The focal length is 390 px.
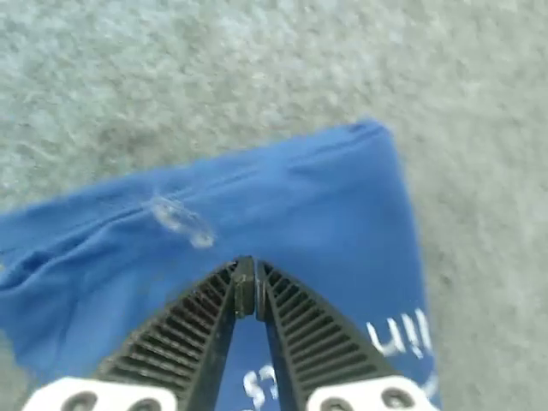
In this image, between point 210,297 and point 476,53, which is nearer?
point 210,297

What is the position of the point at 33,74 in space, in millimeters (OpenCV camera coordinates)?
(-93, -49, 145)

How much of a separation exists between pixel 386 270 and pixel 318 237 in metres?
0.034

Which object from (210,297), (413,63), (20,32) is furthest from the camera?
(413,63)

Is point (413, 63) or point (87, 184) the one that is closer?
point (87, 184)

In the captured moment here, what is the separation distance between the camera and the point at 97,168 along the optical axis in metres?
0.154

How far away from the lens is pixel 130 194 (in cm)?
13.8

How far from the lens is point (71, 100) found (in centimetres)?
14.9

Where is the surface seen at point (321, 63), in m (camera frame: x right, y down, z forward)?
(0.017, -0.061, 0.166)

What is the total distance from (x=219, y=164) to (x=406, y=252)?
8.6 centimetres

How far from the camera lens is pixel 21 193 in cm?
15.0

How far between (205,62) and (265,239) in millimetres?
76

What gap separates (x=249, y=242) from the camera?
0.148m

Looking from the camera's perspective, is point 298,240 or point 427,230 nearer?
point 298,240

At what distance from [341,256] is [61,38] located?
0.137m

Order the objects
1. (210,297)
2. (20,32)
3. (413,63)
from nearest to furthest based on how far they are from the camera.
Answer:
(210,297) < (20,32) < (413,63)

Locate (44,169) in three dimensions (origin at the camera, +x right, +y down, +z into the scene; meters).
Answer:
(-0.092, -0.014, 0.150)

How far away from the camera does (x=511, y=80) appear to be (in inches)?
7.28

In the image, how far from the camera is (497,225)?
19.3 cm

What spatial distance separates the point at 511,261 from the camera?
0.648 ft

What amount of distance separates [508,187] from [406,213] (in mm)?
66

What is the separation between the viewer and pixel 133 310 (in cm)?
14.0
